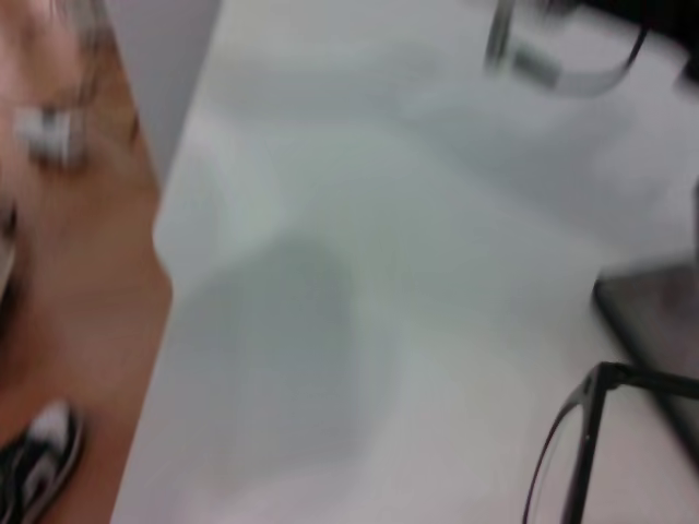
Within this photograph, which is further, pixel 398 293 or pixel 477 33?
pixel 477 33

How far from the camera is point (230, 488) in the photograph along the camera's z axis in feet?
1.019

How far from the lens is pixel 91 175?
155.2 cm

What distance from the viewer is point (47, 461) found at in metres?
1.014

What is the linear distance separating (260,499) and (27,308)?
3.789 feet

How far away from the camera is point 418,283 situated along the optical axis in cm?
39.7

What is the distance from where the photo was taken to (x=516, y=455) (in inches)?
12.83

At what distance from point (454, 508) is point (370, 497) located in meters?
0.039

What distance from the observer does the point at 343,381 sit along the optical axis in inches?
13.86

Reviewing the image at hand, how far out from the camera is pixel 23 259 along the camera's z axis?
1.381m

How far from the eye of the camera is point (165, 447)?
324 millimetres

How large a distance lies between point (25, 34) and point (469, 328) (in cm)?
189.5

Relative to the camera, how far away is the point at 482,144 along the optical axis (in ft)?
1.581

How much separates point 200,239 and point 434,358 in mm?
166

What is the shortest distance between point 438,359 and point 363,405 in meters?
0.050

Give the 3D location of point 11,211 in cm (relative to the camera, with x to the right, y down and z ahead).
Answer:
(-75.8, -11.7, 146.7)

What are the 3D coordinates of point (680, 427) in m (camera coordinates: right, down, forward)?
(0.162, 0.081, 0.333)

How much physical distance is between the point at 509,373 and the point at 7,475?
2.908 feet

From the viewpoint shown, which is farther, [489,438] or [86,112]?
[86,112]

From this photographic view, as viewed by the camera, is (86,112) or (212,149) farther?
(86,112)

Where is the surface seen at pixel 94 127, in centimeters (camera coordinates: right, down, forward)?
(-65.6, -34.3, 166.8)

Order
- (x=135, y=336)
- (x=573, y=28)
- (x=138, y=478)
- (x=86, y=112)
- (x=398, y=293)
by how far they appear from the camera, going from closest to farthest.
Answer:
(x=138, y=478) < (x=398, y=293) < (x=573, y=28) < (x=135, y=336) < (x=86, y=112)

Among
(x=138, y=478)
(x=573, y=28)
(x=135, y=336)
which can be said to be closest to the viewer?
(x=138, y=478)
